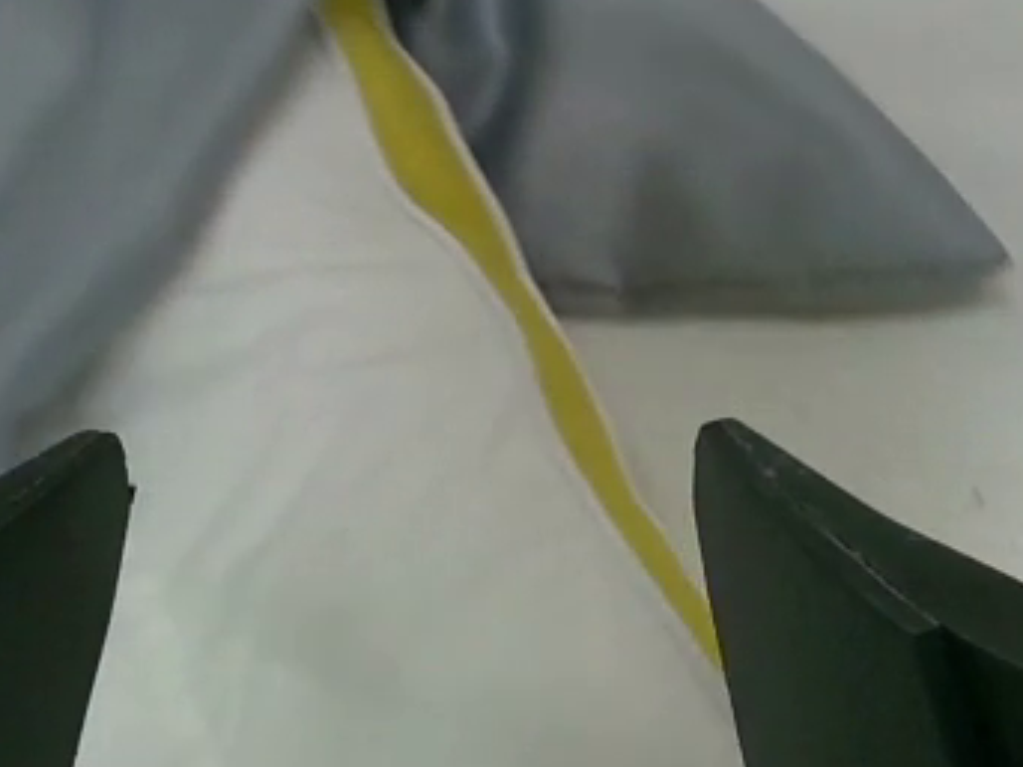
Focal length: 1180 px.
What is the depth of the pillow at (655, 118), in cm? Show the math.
Actual size ~ 9.2 cm
Opposite edges: (527, 247), (765, 8)
Size in the image = sqrt((765 - 527)**2 + (247 - 8)**2) = 337 px
Distance = focal length * actual size / size in the image = 1180 * 9.2 / 337 = 32.2 cm
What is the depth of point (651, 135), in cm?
32.0
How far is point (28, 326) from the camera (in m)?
0.360
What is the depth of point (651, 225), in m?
0.313
